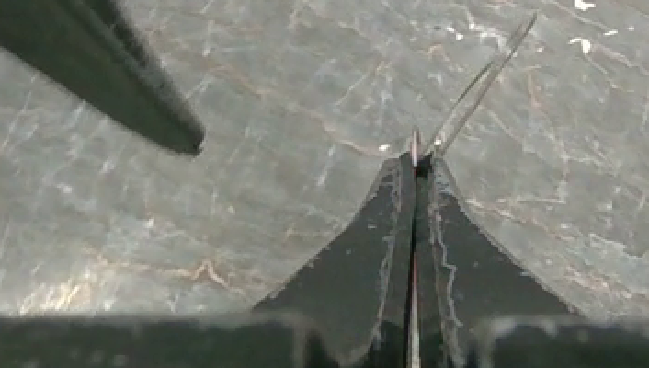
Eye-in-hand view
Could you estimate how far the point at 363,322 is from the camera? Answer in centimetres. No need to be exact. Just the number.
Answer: 8
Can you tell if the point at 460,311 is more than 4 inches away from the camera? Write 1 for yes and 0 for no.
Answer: 0
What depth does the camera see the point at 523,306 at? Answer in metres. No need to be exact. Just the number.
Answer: 0.08
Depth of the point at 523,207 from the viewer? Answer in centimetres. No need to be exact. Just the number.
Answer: 41
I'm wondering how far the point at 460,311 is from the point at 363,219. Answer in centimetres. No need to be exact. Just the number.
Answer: 3
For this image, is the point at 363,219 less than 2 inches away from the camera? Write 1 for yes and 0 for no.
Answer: 0
